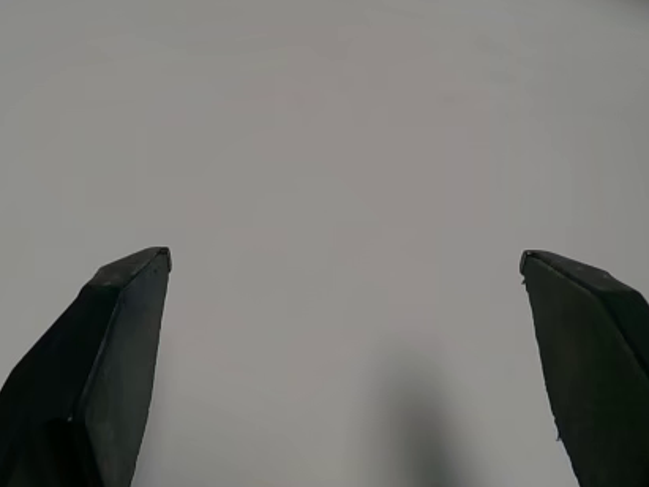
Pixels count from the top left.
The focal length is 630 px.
Prompt: How far away does the spot at pixel (386,188) sit from the point where this was shot? Use a full sentence.
Response: The spot at pixel (386,188) appears at a camera distance of 0.236 m.

Prompt: Checking: how far is the spot at pixel (460,301) from my camera right now? Use a full sentence.
Response: The spot at pixel (460,301) is at a depth of 0.207 m.

Prompt: What's the as-the-crow-flies distance from the spot at pixel (615,459) to the spot at pixel (327,269)? Use a full sentence.
Response: Measured point to point, the spot at pixel (615,459) and the spot at pixel (327,269) are 0.129 m apart.

Prompt: How much further from the camera does the spot at pixel (327,269) appear to be than the spot at pixel (569,293)? Use a full sentence.
Response: The difference in camera distance, the spot at pixel (327,269) minus the spot at pixel (569,293), is 0.105 m.

Prompt: closest to cam between the spot at pixel (615,459) and the spot at pixel (577,177)? Use a full sentence.
Response: In the comparison between the spot at pixel (615,459) and the spot at pixel (577,177), the closer to the camera is the spot at pixel (615,459).

